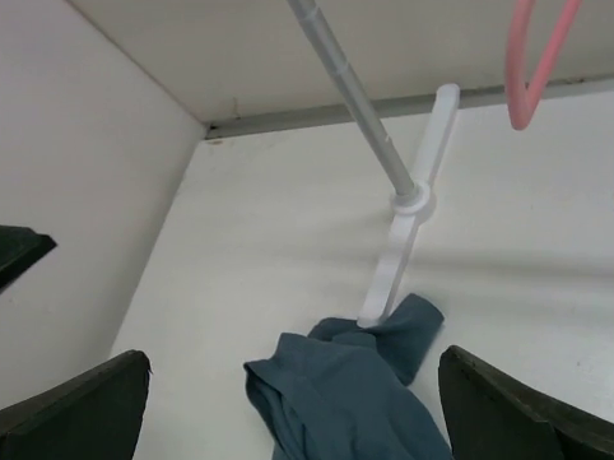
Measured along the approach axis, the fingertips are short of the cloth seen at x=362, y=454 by 5in.
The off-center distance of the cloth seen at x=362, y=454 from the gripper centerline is 2in to the right.
